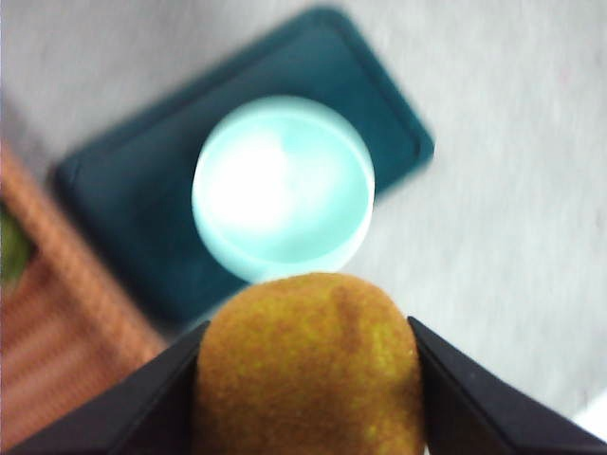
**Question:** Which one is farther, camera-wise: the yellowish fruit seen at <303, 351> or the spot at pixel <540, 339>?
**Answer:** the spot at pixel <540, 339>

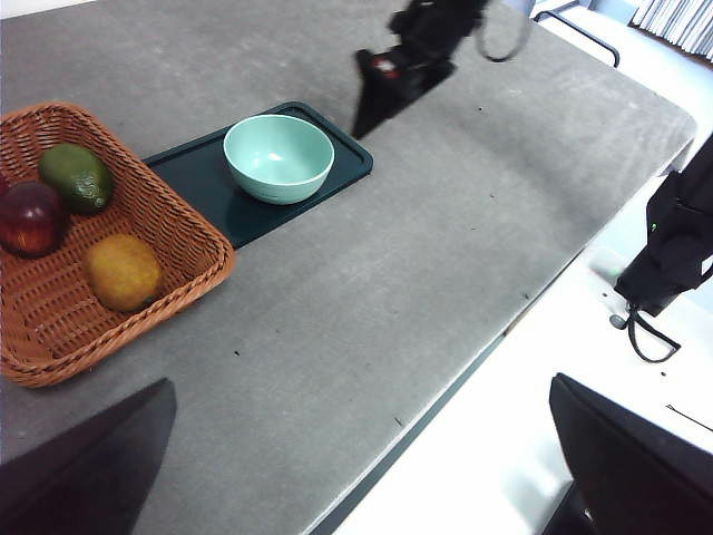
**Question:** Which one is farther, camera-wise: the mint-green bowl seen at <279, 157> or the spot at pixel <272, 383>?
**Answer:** the mint-green bowl seen at <279, 157>

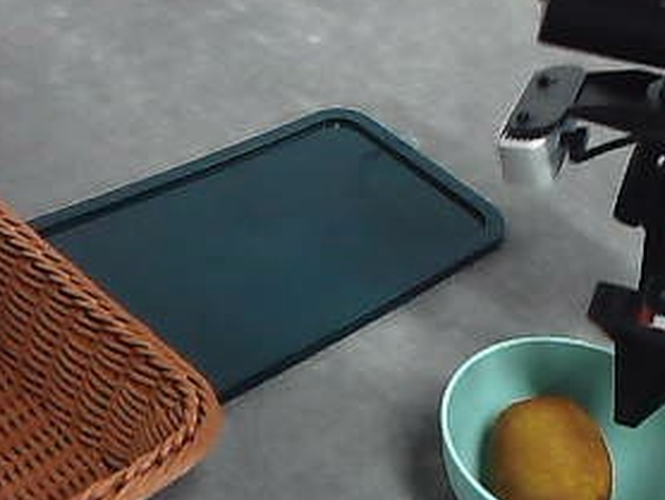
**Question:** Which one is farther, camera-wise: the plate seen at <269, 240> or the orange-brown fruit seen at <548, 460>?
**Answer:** the plate

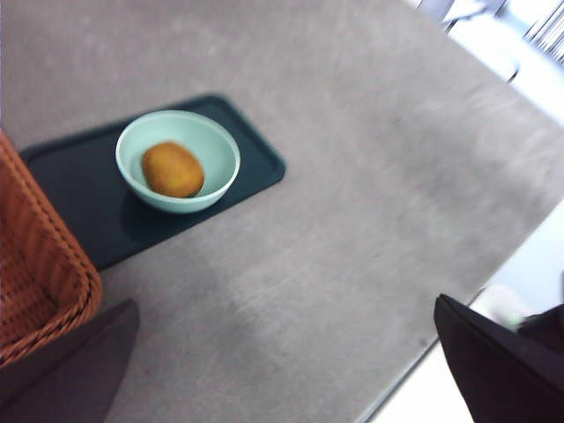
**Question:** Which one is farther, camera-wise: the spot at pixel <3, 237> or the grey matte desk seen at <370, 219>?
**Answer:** the grey matte desk seen at <370, 219>

